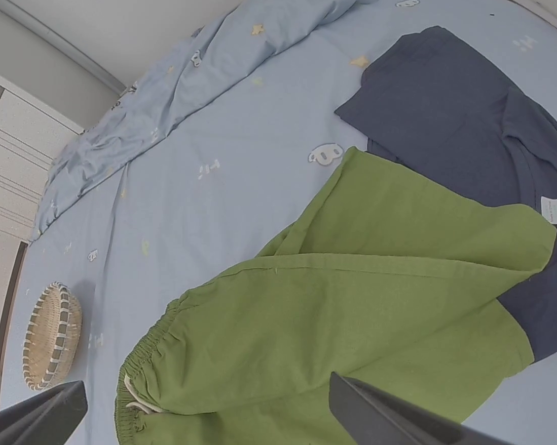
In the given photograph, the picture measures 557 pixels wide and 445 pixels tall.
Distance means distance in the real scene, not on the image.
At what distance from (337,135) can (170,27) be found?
144.9cm

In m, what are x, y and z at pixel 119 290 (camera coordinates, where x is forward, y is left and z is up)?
(0.454, 0.319, -0.137)

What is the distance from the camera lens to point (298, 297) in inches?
10.64

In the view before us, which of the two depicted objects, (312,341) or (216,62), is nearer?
(312,341)

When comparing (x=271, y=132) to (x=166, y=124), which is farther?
(x=166, y=124)

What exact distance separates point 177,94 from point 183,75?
58mm

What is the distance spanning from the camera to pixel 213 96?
0.597 meters

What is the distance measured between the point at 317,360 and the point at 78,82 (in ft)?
5.717

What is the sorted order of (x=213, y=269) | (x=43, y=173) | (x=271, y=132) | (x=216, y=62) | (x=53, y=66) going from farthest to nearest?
(x=43, y=173)
(x=53, y=66)
(x=216, y=62)
(x=271, y=132)
(x=213, y=269)

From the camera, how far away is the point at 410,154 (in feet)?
1.069

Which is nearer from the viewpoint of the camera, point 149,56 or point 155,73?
point 155,73

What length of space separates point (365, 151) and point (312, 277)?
0.191 metres

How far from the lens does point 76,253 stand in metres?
0.618

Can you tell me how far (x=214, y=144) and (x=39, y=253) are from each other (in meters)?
0.956

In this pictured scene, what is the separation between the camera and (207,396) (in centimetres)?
23.8

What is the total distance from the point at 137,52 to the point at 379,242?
170.8 cm

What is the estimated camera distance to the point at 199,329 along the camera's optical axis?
0.294 m

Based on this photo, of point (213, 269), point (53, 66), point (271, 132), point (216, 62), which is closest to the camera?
point (213, 269)

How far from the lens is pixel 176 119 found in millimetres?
617

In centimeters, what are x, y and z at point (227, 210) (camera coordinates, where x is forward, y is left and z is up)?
(42.1, 8.2, 2.0)

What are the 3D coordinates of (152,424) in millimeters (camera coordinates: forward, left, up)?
(263, 156, -275)

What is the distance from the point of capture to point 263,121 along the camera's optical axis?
0.480m

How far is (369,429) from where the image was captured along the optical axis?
0.217 feet
